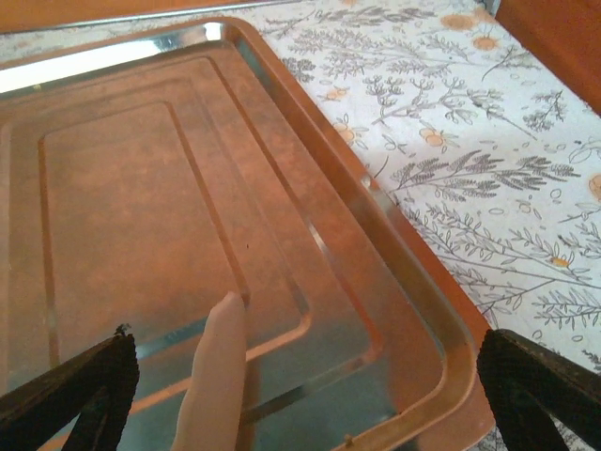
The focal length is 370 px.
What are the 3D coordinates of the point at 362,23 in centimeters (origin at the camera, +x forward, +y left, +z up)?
(32.3, -5.3, 18.2)

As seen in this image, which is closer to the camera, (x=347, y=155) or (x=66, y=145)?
(x=347, y=155)

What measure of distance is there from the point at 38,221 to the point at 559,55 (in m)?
0.424

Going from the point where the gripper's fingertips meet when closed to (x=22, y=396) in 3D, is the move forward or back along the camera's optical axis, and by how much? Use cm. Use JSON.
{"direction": "back", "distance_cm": 3.3}

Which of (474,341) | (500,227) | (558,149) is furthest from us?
(558,149)

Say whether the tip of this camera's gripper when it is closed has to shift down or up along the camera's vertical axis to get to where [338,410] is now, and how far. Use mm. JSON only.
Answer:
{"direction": "down", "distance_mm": 38}

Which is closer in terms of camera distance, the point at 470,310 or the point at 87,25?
the point at 470,310

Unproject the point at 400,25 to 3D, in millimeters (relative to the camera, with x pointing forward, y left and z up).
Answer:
(319, -87, 178)

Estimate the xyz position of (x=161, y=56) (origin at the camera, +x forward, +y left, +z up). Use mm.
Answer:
(297, 115, 141)

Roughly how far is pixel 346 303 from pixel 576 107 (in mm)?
221

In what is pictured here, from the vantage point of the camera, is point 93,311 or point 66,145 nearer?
point 93,311

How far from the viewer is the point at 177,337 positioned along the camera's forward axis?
0.524 ft

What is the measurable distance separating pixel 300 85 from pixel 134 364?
22.9 centimetres

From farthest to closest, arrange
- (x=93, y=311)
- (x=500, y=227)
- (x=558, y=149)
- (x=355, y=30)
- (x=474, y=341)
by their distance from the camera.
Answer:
(x=355, y=30)
(x=558, y=149)
(x=500, y=227)
(x=93, y=311)
(x=474, y=341)

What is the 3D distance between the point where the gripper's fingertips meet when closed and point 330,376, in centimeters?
6.1

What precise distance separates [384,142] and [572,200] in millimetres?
110

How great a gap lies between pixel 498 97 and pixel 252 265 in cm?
21.2

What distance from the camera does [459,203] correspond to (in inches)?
7.96

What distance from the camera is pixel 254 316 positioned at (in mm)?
165

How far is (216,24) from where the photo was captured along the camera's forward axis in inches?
12.07

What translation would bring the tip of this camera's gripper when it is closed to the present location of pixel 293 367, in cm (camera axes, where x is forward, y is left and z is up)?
(5.6, 0.6, -2.6)

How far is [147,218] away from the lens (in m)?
0.199

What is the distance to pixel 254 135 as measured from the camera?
0.236 metres

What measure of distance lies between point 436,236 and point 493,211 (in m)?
0.038

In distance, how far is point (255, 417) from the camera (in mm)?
141

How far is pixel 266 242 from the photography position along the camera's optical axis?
18.8 centimetres

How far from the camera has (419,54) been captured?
291 millimetres
